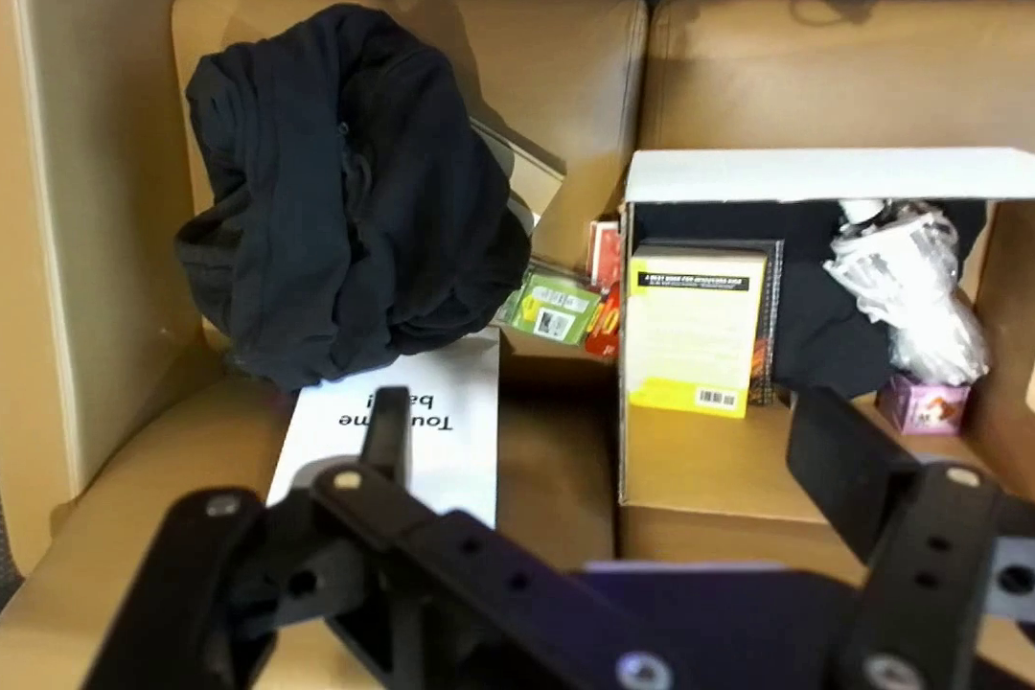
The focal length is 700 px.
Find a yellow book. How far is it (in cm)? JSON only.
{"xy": [694, 286], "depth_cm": 76.4}
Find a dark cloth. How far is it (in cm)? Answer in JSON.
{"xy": [353, 252], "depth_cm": 70.5}
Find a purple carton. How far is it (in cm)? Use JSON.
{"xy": [919, 405], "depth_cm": 76.5}
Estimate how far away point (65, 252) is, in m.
0.679
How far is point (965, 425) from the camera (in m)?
0.781
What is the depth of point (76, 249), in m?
0.694
